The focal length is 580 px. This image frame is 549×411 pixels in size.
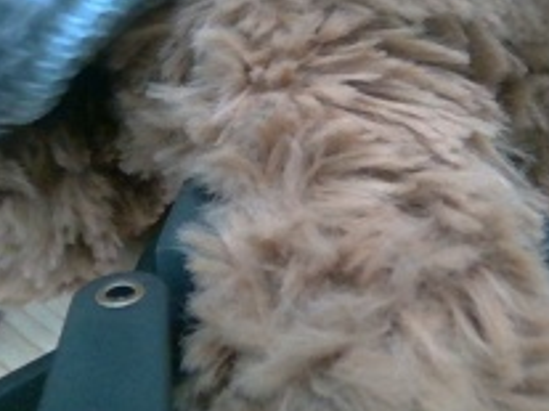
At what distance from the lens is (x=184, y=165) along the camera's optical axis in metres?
0.084

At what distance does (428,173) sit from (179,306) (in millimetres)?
37

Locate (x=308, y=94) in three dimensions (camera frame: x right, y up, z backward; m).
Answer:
(0.004, 0.014, -0.074)

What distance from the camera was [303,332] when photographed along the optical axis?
2.46 inches

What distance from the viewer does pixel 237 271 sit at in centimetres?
7.0

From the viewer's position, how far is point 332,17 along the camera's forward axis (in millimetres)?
75

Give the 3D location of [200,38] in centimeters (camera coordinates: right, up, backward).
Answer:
(-1.0, 2.3, -7.8)

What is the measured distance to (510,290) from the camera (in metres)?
0.064

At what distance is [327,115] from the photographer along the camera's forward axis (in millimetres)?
73

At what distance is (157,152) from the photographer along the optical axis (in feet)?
0.290

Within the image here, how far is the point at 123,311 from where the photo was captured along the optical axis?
7.3cm

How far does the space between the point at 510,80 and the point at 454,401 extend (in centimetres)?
4.9

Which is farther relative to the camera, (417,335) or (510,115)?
(510,115)

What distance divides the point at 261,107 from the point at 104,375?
0.037m

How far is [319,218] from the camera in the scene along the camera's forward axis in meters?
0.069

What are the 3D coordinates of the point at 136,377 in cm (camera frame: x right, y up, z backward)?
(-1.5, -1.8, -6.3)
